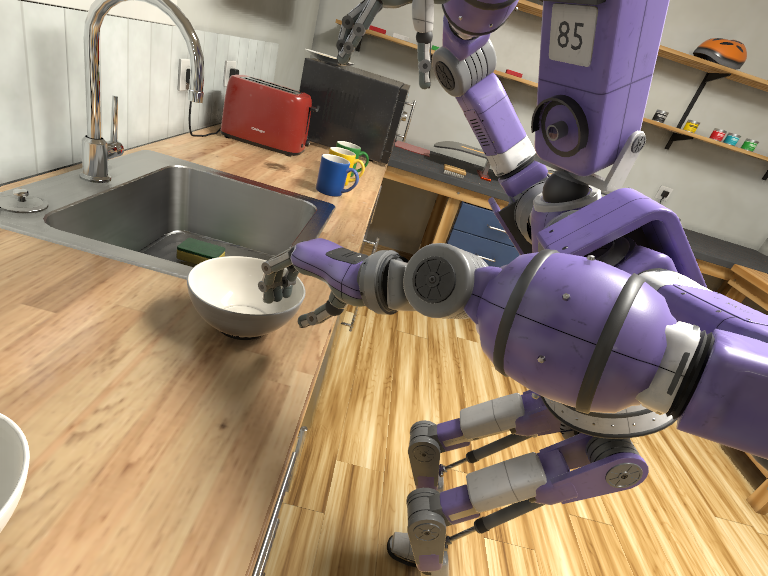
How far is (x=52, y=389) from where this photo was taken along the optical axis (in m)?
0.433

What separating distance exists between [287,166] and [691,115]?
101.76 inches

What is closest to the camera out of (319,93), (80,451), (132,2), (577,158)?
(80,451)

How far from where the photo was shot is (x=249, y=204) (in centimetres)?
112.1

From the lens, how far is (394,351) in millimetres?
2244

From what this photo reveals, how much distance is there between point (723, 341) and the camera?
11.15 inches

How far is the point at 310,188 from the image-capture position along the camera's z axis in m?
1.217

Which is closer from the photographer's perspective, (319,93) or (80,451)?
(80,451)

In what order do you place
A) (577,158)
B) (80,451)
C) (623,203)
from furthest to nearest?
1. (577,158)
2. (623,203)
3. (80,451)

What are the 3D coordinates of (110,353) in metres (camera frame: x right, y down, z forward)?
(-0.310, 0.074, 0.494)

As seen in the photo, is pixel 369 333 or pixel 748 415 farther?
pixel 369 333

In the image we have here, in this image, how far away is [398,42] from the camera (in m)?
2.368

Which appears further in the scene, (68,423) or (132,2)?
(132,2)

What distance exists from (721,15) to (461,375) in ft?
7.978

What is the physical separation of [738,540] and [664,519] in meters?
0.320

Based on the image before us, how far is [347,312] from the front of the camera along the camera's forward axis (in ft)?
8.023

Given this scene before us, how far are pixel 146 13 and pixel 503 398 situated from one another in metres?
1.239

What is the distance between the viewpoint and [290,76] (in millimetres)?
2339

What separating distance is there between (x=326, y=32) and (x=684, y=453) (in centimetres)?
299.1

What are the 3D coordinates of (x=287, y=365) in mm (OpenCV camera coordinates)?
(-124, 99, 558)

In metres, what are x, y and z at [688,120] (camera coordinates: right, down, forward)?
(1.732, -0.953, 2.477)

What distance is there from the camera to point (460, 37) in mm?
732

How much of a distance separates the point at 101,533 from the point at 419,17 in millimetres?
636
